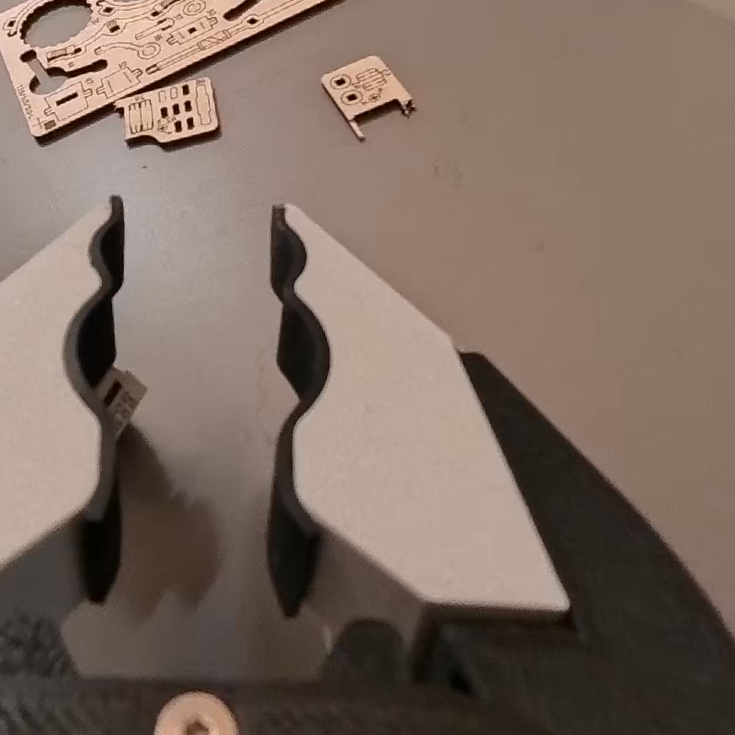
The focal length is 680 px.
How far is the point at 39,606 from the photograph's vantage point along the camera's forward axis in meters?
0.067

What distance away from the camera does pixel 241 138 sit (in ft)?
0.736

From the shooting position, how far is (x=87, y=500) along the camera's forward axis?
0.226ft

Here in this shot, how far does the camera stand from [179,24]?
0.249m

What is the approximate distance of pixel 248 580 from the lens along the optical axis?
0.165m

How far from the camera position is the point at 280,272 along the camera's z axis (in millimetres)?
126

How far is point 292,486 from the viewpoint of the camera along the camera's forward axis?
7.8cm
